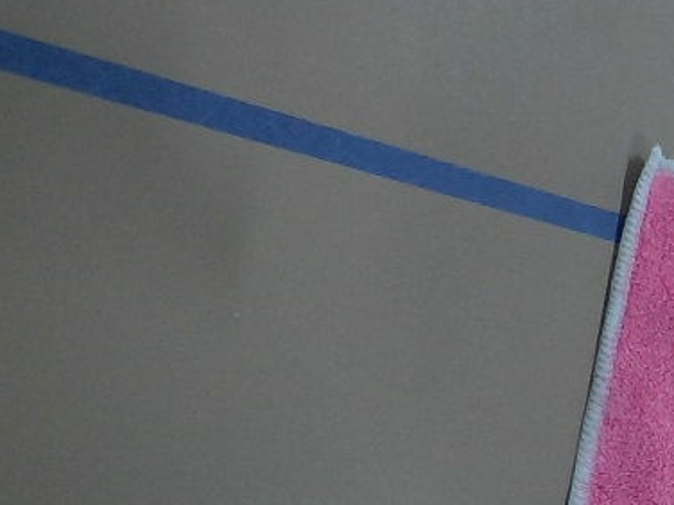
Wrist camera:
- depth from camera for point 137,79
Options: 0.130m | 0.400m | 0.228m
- 0.228m
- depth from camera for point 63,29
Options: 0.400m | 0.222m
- 0.222m
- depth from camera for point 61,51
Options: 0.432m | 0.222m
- 0.222m
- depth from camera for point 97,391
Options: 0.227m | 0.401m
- 0.227m
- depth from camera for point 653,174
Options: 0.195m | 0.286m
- 0.286m
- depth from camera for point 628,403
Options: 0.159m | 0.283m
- 0.283m
